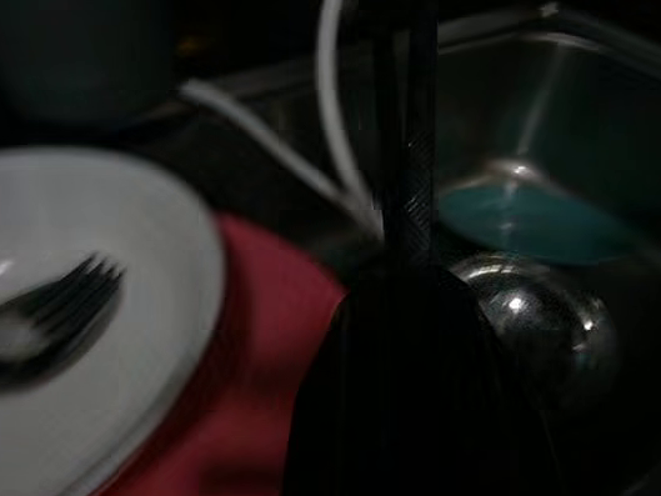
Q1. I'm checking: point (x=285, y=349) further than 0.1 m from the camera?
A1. Yes.

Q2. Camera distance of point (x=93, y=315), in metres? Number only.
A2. 0.186

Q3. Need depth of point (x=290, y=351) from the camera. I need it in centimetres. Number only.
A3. 19.3

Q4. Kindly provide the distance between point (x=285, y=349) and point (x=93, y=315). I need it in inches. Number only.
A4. 2.7

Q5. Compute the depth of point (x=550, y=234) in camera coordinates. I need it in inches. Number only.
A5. 21.8

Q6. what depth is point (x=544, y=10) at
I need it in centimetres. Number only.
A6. 54.5

